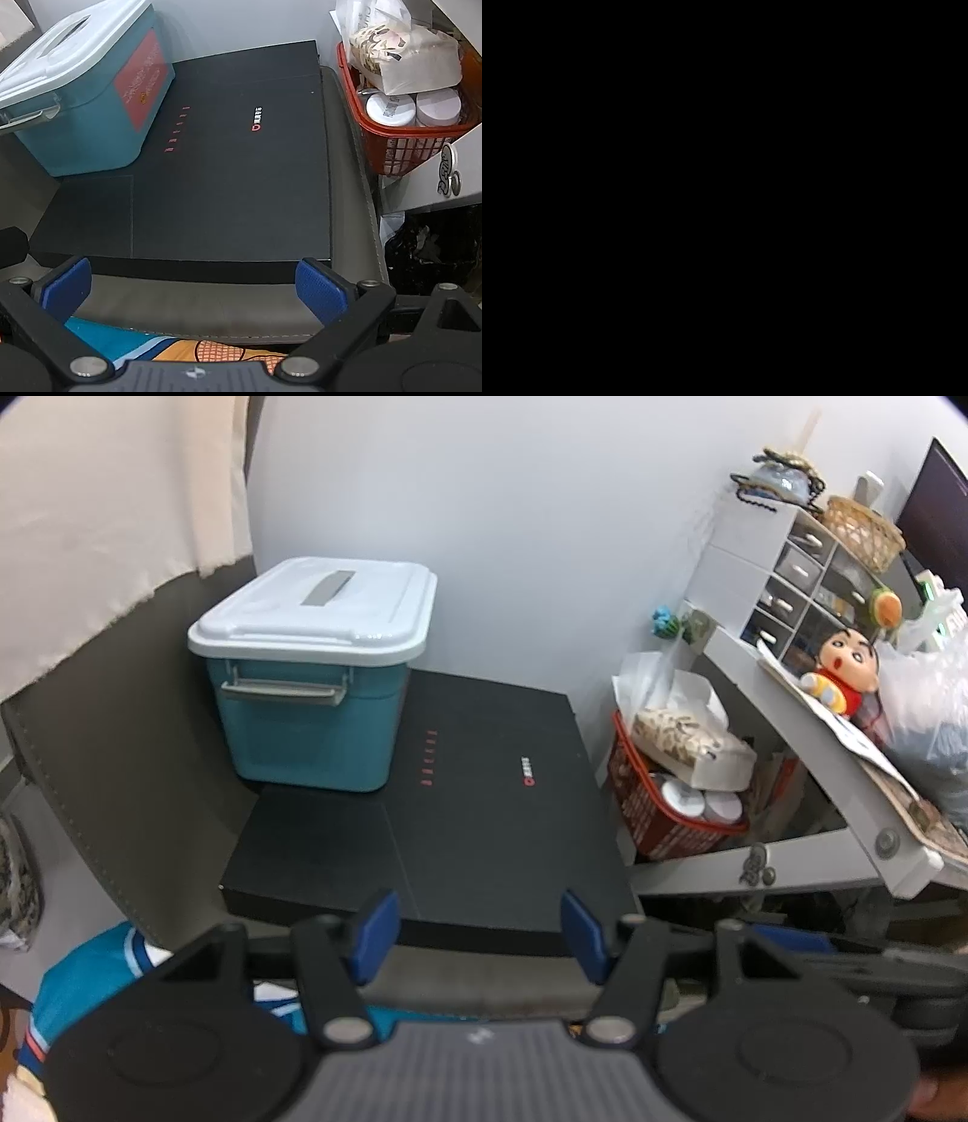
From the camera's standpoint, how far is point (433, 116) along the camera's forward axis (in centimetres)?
30.3

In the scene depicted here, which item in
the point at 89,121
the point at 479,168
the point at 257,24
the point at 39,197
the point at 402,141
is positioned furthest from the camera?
the point at 257,24

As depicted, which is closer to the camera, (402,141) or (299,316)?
(299,316)

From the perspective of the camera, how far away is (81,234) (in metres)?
0.376

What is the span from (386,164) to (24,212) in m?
0.456

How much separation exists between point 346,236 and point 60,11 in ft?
2.033

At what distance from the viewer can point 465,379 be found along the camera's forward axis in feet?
0.158

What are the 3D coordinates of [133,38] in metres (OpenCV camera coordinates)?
(-0.136, -0.206, 0.422)

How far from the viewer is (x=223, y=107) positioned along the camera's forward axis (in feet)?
1.567

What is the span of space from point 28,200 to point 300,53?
46.2cm

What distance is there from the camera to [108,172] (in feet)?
1.439

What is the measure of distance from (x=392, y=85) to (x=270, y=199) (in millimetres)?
161

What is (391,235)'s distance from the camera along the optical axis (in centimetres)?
51.2

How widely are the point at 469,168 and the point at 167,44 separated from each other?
54.1cm

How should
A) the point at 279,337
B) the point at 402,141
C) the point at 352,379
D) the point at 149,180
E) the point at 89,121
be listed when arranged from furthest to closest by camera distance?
the point at 149,180
the point at 89,121
the point at 402,141
the point at 279,337
the point at 352,379

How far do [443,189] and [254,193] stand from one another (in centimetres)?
18.5

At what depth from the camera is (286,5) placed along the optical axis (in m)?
0.512

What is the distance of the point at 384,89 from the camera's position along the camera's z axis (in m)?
0.307

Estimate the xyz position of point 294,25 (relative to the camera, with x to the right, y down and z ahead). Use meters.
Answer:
(0.093, -0.274, 0.537)

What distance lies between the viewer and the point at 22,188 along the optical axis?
0.430 m

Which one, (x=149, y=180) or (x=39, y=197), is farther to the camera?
(x=39, y=197)

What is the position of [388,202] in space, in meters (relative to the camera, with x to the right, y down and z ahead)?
(0.195, 0.010, 0.447)

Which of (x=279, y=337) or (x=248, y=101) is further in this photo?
(x=248, y=101)
